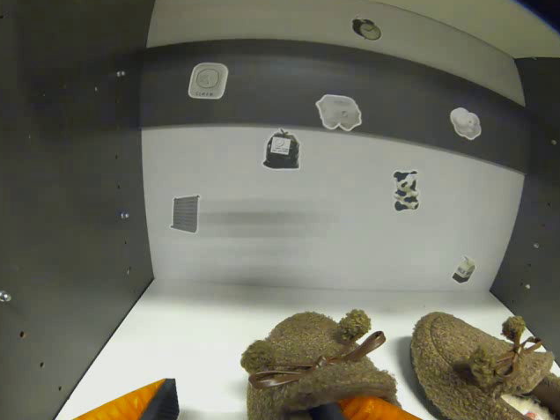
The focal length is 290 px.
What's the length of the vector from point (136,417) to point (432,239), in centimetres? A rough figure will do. About 36 centimetres, straight-line.
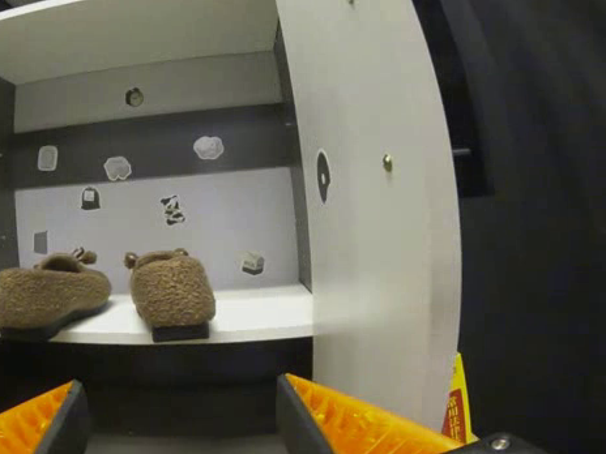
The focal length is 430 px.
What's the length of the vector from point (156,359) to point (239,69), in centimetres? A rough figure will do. About 61 centimetres, straight-line.
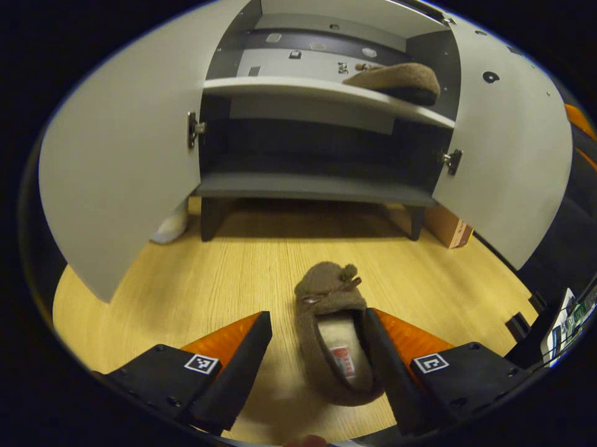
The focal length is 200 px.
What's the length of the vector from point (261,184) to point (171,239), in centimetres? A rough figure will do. About 23 centimetres, straight-line.
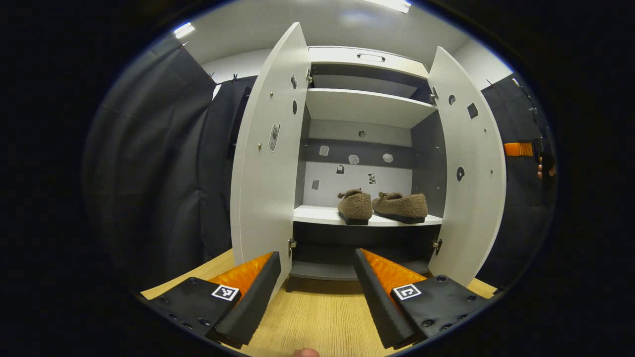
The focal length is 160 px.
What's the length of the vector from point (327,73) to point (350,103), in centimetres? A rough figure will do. About 20 centimetres, straight-line.
